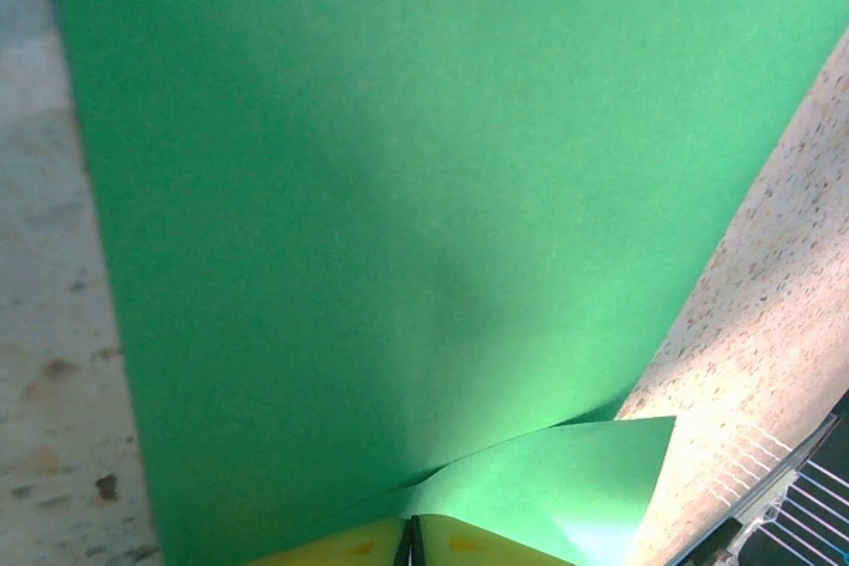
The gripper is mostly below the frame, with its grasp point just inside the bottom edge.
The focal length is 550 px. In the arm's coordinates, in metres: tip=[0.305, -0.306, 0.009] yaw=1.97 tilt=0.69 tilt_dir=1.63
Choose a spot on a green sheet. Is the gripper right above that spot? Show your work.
Green sheet: at (409, 233)
Spot straight below the gripper: (400, 532)
Offset right in the picture ≈ 0.001 m
Offset up in the picture ≈ 0.057 m
Picture right, in the arm's axes = (cos(yaw), sin(yaw)) = (cos(1.97), sin(1.97)) = (-0.389, 0.921)
Picture up, in the arm's axes = (-sin(yaw), cos(yaw)) = (-0.921, -0.389)
Move = offset right × picture right + offset up × picture up = 0.001 × (-0.389, 0.921) + 0.057 × (-0.921, -0.389) = (-0.053, -0.021) m
New position = tip + move = (0.305, -0.306) + (-0.053, -0.021) = (0.252, -0.327) m
Distance to move = √((-0.053)² + (-0.021)²) = 0.057 m
Lined up (within 0.02 m)? 0.057 ≥ 0.02, so no
